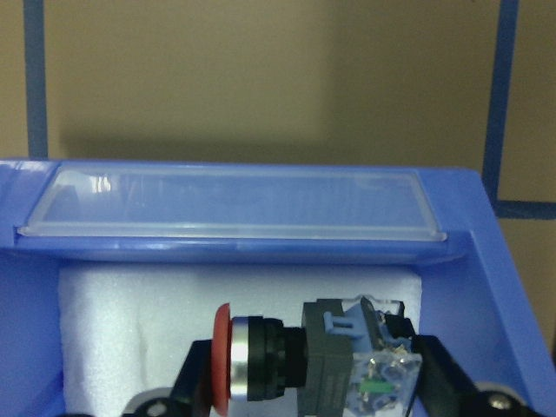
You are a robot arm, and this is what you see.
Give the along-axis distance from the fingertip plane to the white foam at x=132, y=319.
~0.037 meters

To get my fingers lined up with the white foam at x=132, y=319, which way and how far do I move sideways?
left by 0.085 meters

